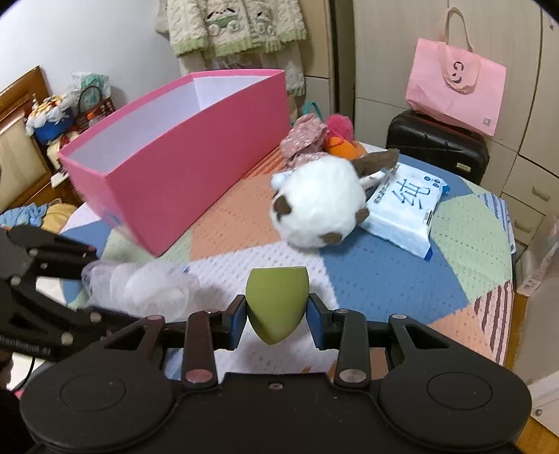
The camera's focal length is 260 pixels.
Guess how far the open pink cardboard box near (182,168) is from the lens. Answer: Somewhere near 237 millimeters.
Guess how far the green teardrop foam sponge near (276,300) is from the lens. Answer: Somewhere near 126 millimeters.
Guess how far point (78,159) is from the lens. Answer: Somewhere near 283 millimeters.
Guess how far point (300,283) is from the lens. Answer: Somewhere near 130 millimeters.
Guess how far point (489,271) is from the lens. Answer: Somewhere near 191 millimeters.
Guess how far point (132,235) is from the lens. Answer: Somewhere near 226 millimeters.
